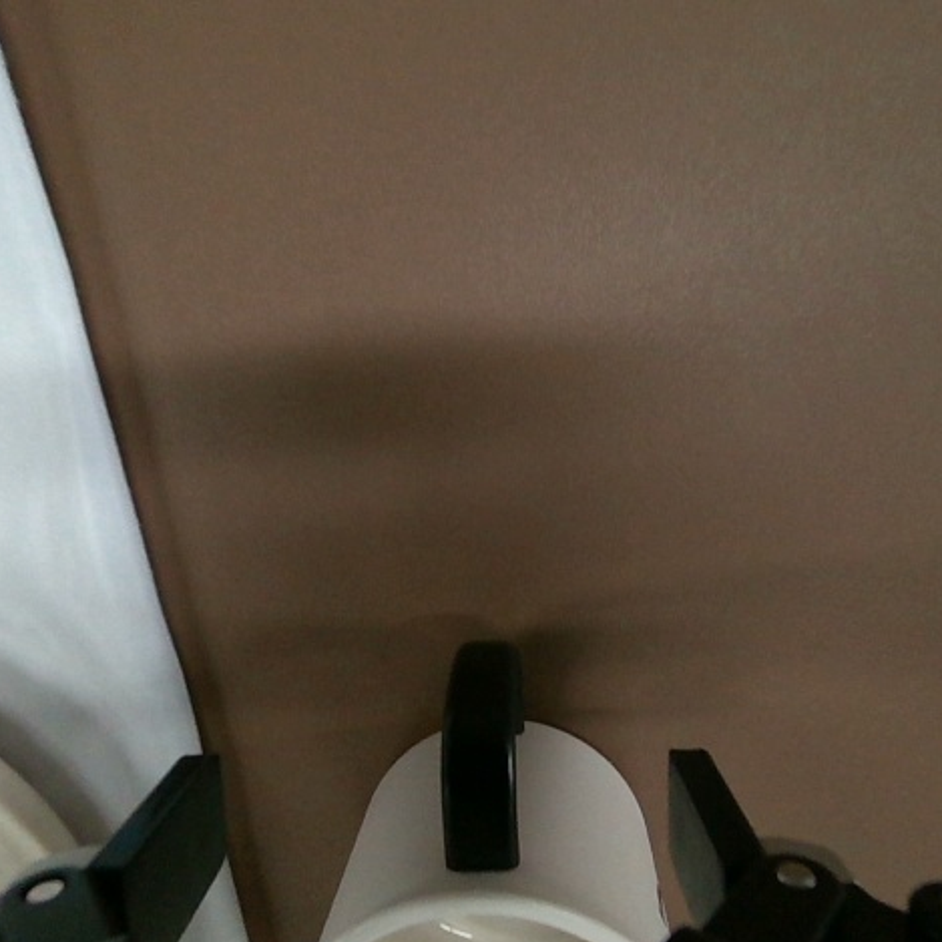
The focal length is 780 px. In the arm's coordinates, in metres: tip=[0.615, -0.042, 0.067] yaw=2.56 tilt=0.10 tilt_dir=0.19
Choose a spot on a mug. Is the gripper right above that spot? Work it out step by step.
Mug: pixel (551, 846)
Going straight down, the gripper lands at: (450, 748)
Offset right in the picture ≈ 0.023 m
Offset up in the picture ≈ -0.031 m
Picture right, in the arm's axes = (cos(yaw), sin(yaw)) = (cos(2.56), sin(2.56)) = (-0.836, 0.549)
Picture up, in the arm's axes = (-sin(yaw), cos(yaw)) = (-0.549, -0.836)
Move = offset right · picture right + offset up · picture up = 0.023 · (-0.836, 0.549) + (-0.031) · (-0.549, -0.836) = (-0.002, 0.039) m
New position = tip + move = (0.615, -0.042) + (-0.002, 0.039) = (0.613, -0.003) m
Length of the move = √((-0.002)² + 0.039²) = 0.039 m
Lined up (within 0.02 m)? 0.039 ≥ 0.02, so no
